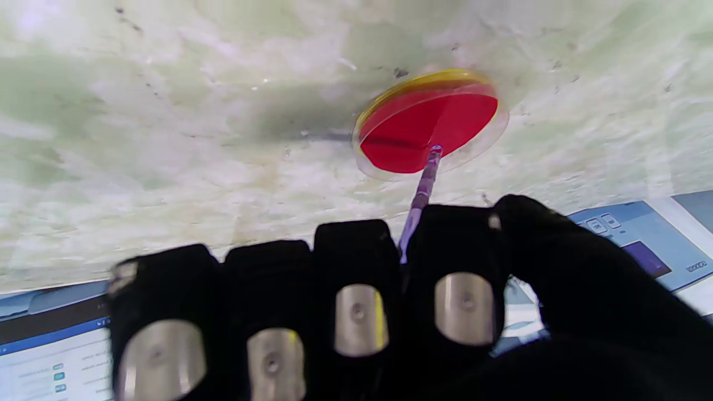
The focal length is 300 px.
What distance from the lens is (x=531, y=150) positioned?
0.24 metres

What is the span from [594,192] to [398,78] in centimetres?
40.6

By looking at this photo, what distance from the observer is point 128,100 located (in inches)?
4.79

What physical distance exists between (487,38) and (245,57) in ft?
0.32

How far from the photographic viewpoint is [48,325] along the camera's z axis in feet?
1.31

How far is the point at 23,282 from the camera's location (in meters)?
0.31

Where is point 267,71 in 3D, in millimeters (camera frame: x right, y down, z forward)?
(-35, -52, 122)

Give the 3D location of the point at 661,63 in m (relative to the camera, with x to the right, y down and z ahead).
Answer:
(0.170, -0.077, 0.165)

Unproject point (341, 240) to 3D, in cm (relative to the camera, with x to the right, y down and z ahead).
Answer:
(-0.3, 0.9, 6.9)

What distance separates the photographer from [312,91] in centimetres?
13.7

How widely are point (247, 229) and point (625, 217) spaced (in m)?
0.65

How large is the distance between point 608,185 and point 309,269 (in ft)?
1.51

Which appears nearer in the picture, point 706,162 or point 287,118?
point 287,118

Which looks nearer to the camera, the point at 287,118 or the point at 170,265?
the point at 170,265

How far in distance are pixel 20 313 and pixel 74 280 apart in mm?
161

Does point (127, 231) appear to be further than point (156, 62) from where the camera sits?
Yes

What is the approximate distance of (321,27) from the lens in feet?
0.35

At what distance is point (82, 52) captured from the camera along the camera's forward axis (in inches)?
3.92

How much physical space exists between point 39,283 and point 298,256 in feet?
1.38

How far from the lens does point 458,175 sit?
0.847ft

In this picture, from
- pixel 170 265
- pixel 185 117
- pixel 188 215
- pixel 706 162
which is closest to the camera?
pixel 170 265

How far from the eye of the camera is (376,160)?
192 millimetres

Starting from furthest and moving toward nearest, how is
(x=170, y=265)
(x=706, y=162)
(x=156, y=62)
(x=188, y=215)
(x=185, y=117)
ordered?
(x=706, y=162), (x=188, y=215), (x=185, y=117), (x=156, y=62), (x=170, y=265)
